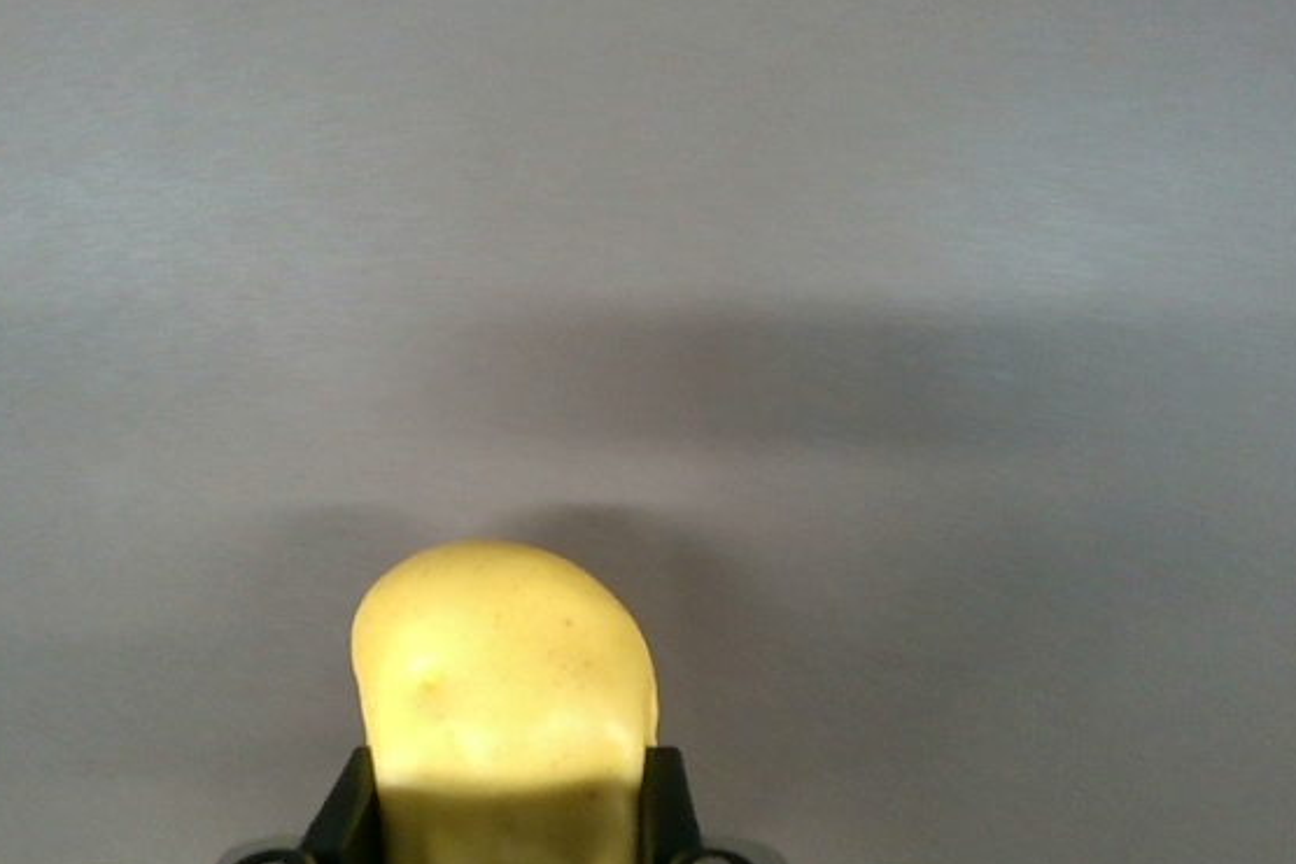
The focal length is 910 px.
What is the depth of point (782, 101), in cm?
18.3
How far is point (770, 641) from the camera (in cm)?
20.5
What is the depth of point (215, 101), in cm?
18.1
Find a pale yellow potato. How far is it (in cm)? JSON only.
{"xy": [502, 669], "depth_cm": 14.1}
